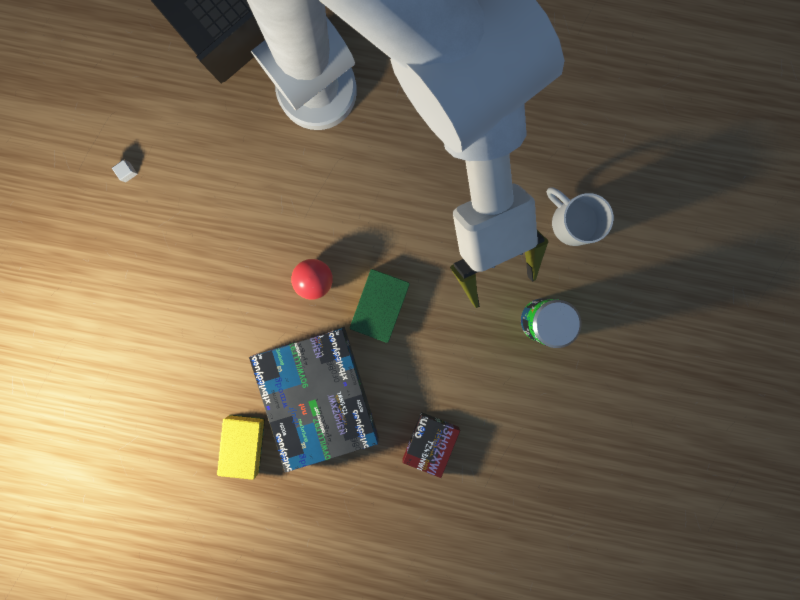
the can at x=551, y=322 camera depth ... 992 mm.
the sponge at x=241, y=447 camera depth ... 1069 mm.
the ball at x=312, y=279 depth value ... 1033 mm.
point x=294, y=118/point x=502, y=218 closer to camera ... Point x=502, y=218.
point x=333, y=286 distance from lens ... 1100 mm.
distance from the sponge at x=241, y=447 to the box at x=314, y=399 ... 148 mm.
